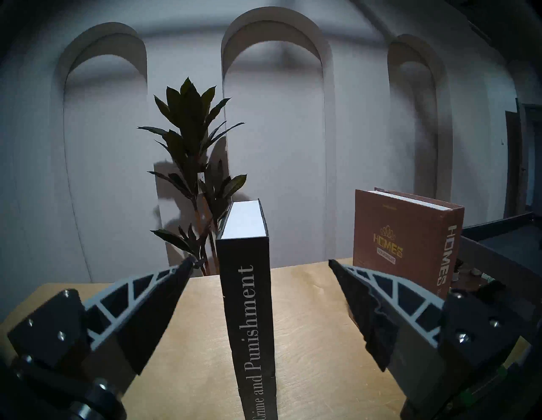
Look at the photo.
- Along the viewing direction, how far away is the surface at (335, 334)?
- Around 0.36m
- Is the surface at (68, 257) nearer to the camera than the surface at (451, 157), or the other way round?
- The surface at (68, 257)
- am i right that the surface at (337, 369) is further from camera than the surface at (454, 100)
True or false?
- False
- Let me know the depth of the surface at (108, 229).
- Around 1.49m
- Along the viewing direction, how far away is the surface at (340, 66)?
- Around 1.38m
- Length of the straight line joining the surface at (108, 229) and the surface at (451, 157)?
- Around 3.10m
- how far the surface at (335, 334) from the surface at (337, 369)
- Around 0.08m
